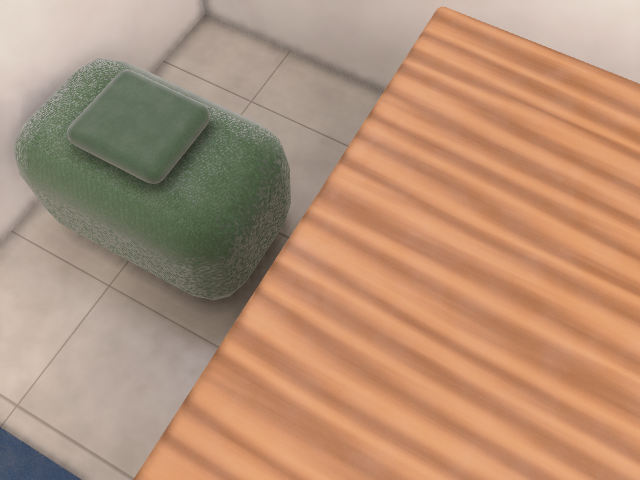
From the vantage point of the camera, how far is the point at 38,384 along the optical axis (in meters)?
1.319

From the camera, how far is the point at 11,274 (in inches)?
56.48

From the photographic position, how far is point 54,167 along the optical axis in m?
1.192

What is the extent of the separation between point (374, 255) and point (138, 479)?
0.334m

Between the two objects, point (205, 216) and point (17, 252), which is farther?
point (17, 252)

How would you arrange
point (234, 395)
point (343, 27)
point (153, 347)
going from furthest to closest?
point (343, 27), point (153, 347), point (234, 395)

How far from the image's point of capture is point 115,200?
45.81 inches

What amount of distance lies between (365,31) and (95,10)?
663 millimetres

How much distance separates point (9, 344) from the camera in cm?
135.8

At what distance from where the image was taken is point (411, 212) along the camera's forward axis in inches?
27.98

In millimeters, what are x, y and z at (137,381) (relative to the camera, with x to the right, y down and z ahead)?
(-403, 312, 1328)

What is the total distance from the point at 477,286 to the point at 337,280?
0.512ft

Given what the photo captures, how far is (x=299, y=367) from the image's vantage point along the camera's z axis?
2.045ft

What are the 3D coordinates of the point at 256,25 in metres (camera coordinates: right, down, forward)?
(-0.186, -0.628, 1.763)

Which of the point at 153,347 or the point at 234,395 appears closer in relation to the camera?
the point at 234,395

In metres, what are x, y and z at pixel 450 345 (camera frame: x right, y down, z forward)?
(0.138, 0.112, 0.638)

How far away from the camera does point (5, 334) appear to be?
136.8 centimetres

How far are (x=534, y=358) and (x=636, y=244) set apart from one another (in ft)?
0.645

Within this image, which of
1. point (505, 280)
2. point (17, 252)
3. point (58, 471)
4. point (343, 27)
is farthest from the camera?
point (343, 27)

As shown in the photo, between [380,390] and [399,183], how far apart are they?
25.2 centimetres

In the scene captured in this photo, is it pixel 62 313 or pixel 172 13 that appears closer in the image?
pixel 62 313

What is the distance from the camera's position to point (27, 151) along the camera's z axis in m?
1.209

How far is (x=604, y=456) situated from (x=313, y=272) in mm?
346
